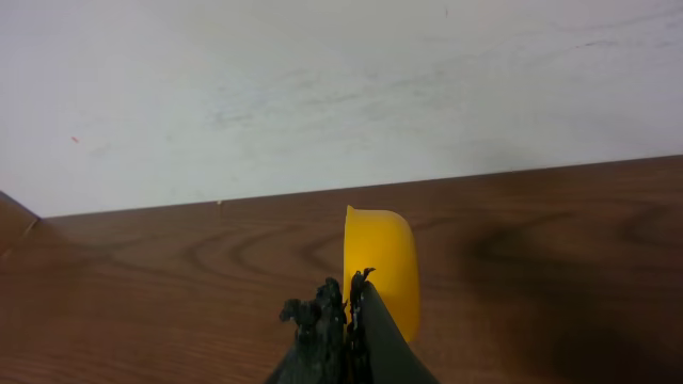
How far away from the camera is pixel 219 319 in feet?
1.351

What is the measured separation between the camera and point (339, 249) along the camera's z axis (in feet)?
1.380

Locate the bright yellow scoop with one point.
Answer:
[381,266]

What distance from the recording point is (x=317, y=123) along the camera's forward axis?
16.33 inches

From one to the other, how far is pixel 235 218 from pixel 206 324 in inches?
6.61

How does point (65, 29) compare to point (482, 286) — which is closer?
point (482, 286)

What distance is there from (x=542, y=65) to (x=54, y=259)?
2.689ft

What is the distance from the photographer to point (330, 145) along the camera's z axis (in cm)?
43.7

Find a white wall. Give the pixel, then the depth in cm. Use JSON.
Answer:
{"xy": [319, 86], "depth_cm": 37.9}

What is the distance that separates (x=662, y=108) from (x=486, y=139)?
155 mm

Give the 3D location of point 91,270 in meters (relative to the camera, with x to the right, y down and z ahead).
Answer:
(-0.411, 0.134, 0.571)

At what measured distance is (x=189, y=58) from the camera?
1.271 ft

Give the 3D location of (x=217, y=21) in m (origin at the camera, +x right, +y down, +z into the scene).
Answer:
(-0.123, -0.172, 0.351)

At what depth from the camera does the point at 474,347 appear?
11.68 inches

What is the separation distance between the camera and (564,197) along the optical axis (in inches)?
14.32

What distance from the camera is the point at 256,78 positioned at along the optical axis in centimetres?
38.8

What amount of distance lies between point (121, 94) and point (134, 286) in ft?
0.896

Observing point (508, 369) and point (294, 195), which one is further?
point (294, 195)

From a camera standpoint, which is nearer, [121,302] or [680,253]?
[680,253]
